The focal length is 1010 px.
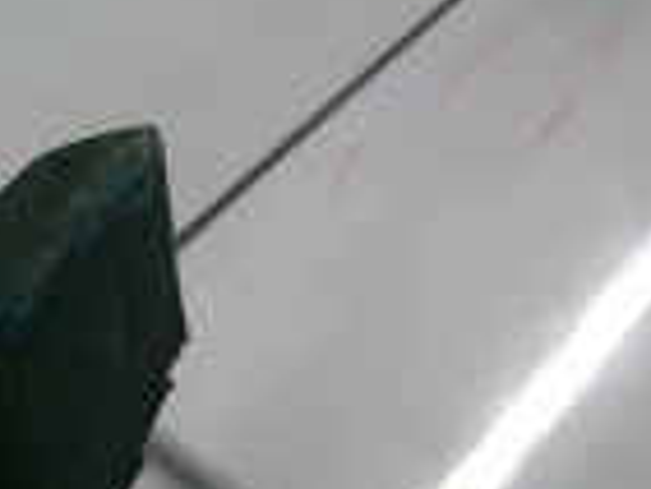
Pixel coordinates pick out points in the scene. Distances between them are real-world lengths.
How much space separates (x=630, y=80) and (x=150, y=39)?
0.435ft

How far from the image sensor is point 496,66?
23.8 centimetres

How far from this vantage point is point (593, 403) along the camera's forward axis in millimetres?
173

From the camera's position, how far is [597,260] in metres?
0.19

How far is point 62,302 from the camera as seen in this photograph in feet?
0.28

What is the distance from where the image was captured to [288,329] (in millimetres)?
201

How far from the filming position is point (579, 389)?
175 mm

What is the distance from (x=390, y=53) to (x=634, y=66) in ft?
0.20

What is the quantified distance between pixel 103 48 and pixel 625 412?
0.18 m

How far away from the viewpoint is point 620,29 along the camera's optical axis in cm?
23.7

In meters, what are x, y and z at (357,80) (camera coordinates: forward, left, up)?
(0.246, -0.009, 0.040)

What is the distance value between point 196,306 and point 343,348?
0.04 metres

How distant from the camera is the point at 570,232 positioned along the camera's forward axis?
7.87 inches

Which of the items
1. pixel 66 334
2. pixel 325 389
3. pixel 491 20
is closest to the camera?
pixel 66 334

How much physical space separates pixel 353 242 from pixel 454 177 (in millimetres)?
27

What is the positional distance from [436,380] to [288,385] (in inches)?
1.12

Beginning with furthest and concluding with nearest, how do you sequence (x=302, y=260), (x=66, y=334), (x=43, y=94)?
(x=43, y=94) → (x=302, y=260) → (x=66, y=334)

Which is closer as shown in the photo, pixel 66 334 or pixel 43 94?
pixel 66 334

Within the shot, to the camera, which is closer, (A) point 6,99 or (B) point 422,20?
(B) point 422,20

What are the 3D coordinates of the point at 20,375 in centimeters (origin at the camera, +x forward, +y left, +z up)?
(7.6, 2.2, -1.0)

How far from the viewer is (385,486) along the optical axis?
0.17 meters

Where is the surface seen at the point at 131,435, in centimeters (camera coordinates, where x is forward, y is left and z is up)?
(9.8, 1.8, -1.8)

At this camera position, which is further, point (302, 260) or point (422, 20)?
point (422, 20)
